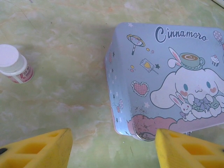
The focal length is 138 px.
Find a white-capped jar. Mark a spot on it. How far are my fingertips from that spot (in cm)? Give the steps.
Where the fingertips would meet: at (113, 126), depth ≈ 9.5 cm
White-capped jar: at (14, 64), depth ≈ 13.7 cm
Forward = object depth − fingertip depth = 13.7 − 9.5 = 4.2 cm
Right of the fingertips ≈ -10.0 cm
Down from the fingertips ≈ -4.9 cm
Distance = √(forward² + right² + down²) = √(4.2² + (-10.0)² + (-4.9)²) = 11.9 cm
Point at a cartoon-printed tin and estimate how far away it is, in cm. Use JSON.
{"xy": [164, 80], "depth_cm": 14.9}
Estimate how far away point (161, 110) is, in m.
0.137
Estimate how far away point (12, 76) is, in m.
0.155
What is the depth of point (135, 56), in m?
0.147
